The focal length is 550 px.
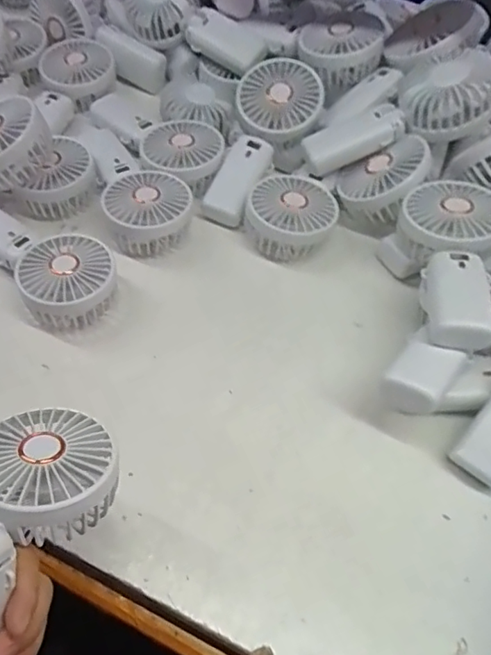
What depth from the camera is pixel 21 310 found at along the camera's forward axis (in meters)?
0.48

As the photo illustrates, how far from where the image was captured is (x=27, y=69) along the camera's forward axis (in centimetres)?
68.8

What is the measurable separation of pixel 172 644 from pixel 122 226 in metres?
0.36

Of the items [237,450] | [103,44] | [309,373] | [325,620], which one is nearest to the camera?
[325,620]

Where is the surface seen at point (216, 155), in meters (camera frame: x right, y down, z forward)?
(-0.037, -0.172, 0.588)

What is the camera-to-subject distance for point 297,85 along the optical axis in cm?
62.6

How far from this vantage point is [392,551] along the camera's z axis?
406mm

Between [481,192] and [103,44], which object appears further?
[103,44]

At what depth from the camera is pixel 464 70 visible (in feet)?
1.89

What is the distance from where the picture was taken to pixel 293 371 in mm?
494

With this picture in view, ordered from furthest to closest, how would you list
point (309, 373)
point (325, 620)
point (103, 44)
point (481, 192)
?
point (103, 44)
point (481, 192)
point (309, 373)
point (325, 620)

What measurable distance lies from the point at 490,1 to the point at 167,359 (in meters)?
1.10

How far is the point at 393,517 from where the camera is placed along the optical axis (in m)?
0.42

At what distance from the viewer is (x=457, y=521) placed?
1.405ft

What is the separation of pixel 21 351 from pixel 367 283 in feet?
1.12

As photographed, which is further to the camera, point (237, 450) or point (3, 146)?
point (3, 146)

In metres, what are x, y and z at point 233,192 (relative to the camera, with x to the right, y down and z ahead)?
(-0.019, -0.134, 0.585)

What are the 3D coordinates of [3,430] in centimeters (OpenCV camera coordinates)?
(-14.8, 6.3, 30.7)

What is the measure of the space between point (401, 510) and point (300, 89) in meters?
0.44

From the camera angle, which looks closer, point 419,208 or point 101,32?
point 419,208

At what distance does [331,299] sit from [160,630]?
0.34 m

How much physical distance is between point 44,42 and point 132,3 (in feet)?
0.40

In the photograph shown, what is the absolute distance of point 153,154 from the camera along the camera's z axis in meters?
0.59
